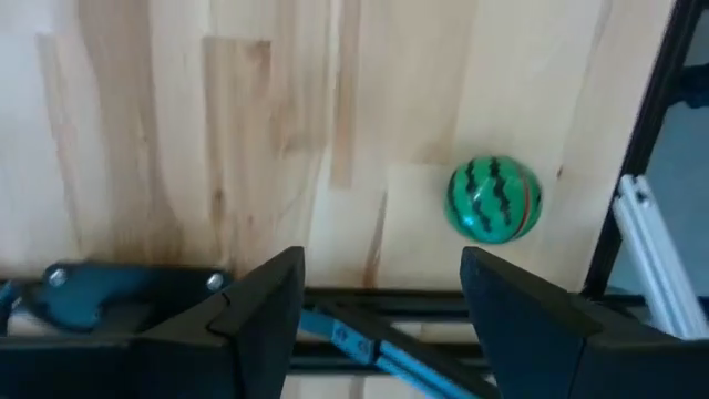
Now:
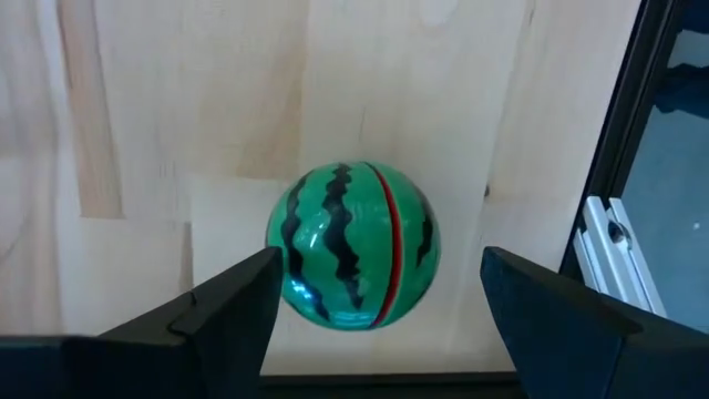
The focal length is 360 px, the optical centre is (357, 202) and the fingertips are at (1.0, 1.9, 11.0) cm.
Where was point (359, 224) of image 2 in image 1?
[509, 185]
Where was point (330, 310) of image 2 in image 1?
[492, 228]
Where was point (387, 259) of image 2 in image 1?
[523, 202]
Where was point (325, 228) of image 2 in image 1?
[493, 187]
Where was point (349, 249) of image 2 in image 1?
[505, 197]
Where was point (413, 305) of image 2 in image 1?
[534, 227]
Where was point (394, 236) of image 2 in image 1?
[526, 192]
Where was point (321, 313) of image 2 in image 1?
[487, 230]
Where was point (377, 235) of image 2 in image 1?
[518, 191]
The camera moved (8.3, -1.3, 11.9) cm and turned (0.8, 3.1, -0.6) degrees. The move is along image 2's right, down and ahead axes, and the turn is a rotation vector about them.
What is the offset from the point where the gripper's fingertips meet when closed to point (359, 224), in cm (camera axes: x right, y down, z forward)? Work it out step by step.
In image 1: (509, 185)
Lens distortion: small
With the camera's turn undone = (509, 185) rotated by (-0.8, -3.1, 0.6) degrees = (487, 192)
Disparity in x = 487 - 359 = 128 px
Pixels from centre = 487 - 357 = 130 px
Depth = (focal length * move right - pixels from centre * move ahead) / disparity = (360 * 8.3 - 130 * 11.9) / 128 = (2988 - 1547) / 128 = 1441 / 128 = 11.3 cm
Right of the camera = (x - centre x) * depth / focal length = (359 - 357) * 11.3 / 360 = 0.1 cm
Down from the camera = (y - centre y) * depth / focal length = (224 - 202) * 11.3 / 360 = 0.7 cm
Offset = (right, down, depth) - fingertips = (0.1, 0.7, 11.3) - (1.0, 1.9, 11.0) = (-0.9, -1.2, 0.3) cm
Would the fingertips close on that exact spot? maybe
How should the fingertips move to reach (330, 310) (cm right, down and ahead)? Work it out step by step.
In image 1: (492, 228)
Lens distortion: small
With the camera's turn undone = (492, 228) rotated by (-0.8, -3.1, 0.6) degrees = (470, 234)
Disparity in x = 470 - 330 = 140 px
Pixels from centre = 470 - 357 = 113 px
Depth = (focal length * move right - pixels from centre * move ahead) / disparity = (360 * 8.3 - 113 * 11.9) / 140 = (2988 - 1344.7) / 140 = 1643.3 / 140 = 11.7 cm
Right of the camera = (x - centre x) * depth / focal length = (330 - 357) * 11.7 / 360 = -0.9 cm
Down from the camera = (y - centre y) * depth / focal length = (310 - 202) * 11.7 / 360 = 3.5 cm
Offset = (right, down, depth) - fingertips = (-0.9, 3.5, 11.7) - (1.0, 1.9, 11.0) = (-1.9, 1.6, 0.7) cm
Would the fingertips close on that exact spot? no
